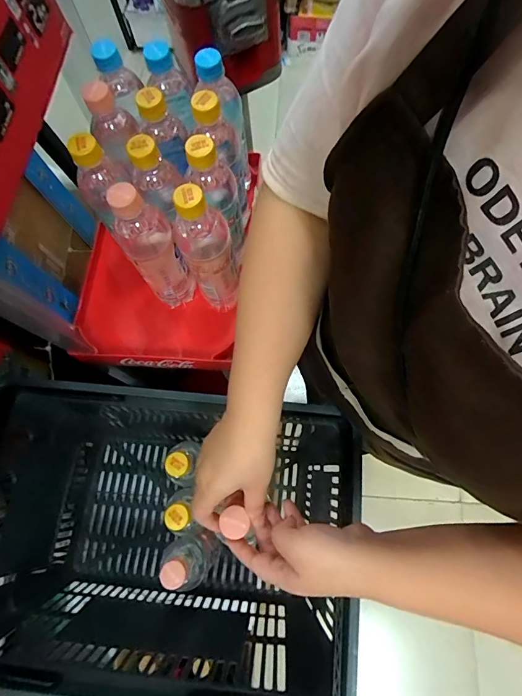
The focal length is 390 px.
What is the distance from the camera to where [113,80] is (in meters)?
0.47

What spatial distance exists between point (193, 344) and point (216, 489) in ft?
0.82

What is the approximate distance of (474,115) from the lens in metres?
0.15

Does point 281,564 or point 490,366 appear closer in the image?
point 490,366

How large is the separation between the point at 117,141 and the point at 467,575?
57.5 cm

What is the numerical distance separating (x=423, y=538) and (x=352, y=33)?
0.34 metres

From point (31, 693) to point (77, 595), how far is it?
19.2cm

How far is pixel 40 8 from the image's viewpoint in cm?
40.2

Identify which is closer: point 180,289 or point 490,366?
point 490,366

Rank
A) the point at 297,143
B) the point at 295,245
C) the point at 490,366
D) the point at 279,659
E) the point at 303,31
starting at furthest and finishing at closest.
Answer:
the point at 303,31, the point at 279,659, the point at 295,245, the point at 297,143, the point at 490,366

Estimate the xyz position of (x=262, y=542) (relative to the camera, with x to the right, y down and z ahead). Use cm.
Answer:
(0.2, 18.1, 36.8)

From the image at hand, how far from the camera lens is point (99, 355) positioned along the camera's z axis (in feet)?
1.73

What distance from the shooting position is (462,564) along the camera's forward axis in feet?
0.91

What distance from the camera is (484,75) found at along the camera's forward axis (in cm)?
13.8

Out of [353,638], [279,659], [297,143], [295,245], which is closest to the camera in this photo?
[297,143]

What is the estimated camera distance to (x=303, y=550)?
305mm

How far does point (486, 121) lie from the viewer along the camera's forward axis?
0.482ft

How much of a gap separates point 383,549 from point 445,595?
4.8cm

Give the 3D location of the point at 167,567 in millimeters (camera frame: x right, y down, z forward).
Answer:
(-105, 250, 453)

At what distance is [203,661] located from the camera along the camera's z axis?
465 mm

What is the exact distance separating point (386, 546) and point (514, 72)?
0.30 meters

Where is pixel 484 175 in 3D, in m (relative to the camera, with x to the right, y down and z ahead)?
(0.093, -0.072, 0.157)

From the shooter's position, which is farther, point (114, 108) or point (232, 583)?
point (232, 583)
